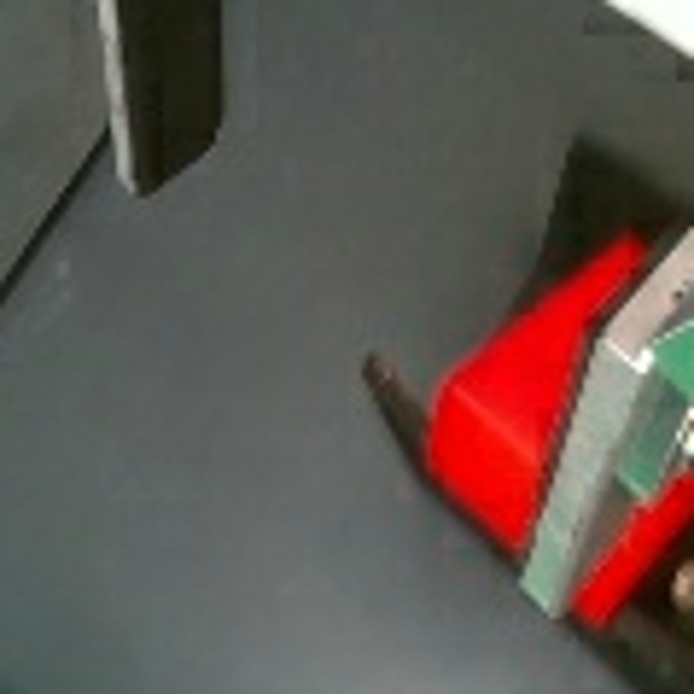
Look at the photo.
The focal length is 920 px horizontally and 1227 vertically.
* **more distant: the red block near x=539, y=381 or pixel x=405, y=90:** pixel x=405, y=90
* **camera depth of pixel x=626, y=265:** 0.313 m
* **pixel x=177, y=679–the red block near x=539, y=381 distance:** 0.174 m
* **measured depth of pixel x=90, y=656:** 0.365 m
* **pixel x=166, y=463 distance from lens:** 0.384 m
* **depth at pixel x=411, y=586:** 0.336 m
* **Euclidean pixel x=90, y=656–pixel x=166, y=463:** 0.068 m
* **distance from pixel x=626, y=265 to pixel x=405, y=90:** 0.134 m
